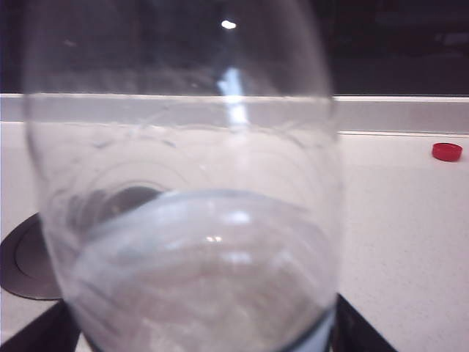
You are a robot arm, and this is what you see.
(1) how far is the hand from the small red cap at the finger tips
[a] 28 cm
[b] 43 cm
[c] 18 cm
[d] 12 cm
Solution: b
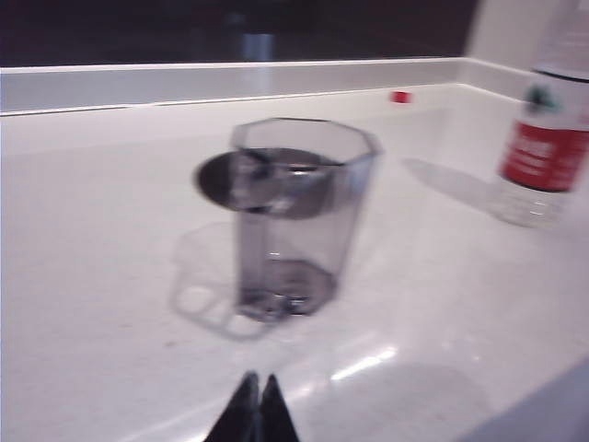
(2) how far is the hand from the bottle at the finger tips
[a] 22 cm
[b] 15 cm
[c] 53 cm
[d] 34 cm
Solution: d
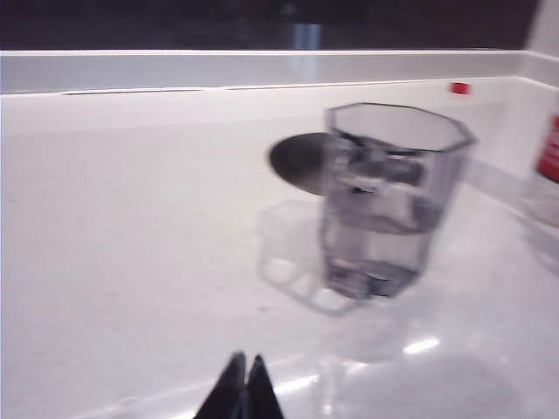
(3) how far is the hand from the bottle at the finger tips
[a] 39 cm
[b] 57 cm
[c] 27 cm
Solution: a
